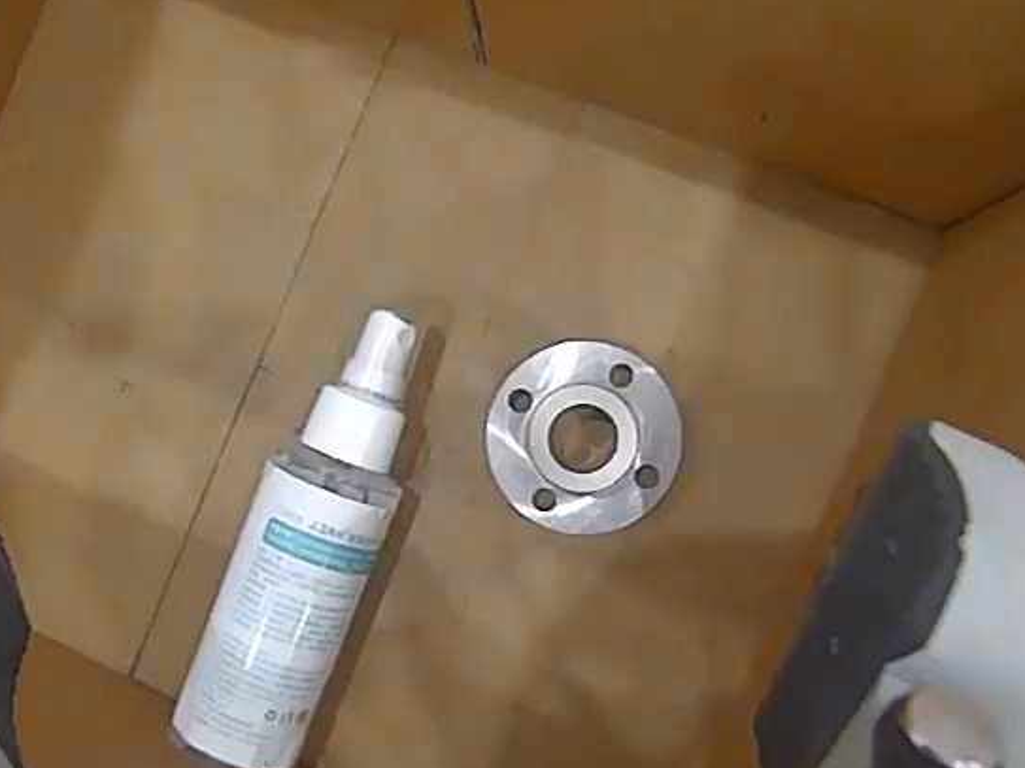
> Can you tell how far the round metal flange at column 582, row 429 is from the camera (inches)?
10.1 inches
> The spray bottle at column 321, row 512 less wide than 0.7 inches? Return a boolean.
false
> I'm curious how wide the round metal flange at column 582, row 429 is. Report lengths in inches.
2.2 inches
> Report the longest visible dimension of the spray bottle at column 321, row 512. Report lengths in inches.
5.3 inches
> Based on this photo, what's the distance between the round metal flange at column 582, row 429 and the spray bottle at column 321, row 512 (inches)?
3.0 inches
